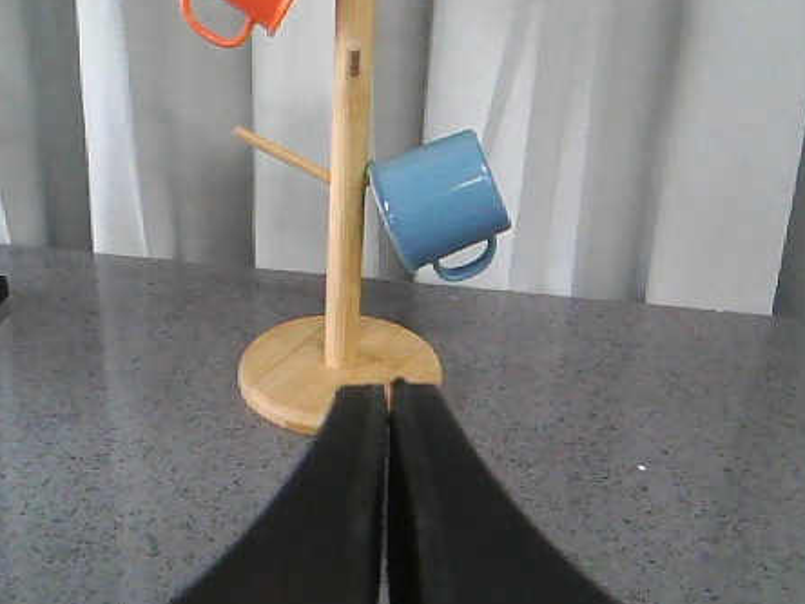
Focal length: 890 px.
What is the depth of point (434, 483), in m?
0.087
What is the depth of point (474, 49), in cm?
63.7
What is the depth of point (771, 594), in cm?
42.9
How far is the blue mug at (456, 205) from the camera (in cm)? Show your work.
Actual span: about 6.6 cm
Edges: (388, 233), (495, 190)
Span in the image = sqrt((495 - 388)^2 + (233 - 190)^2) = 115 px
Distance from the camera = focal length * actual span / span in the image = 890 * 6.6 / 115 = 51.1 cm
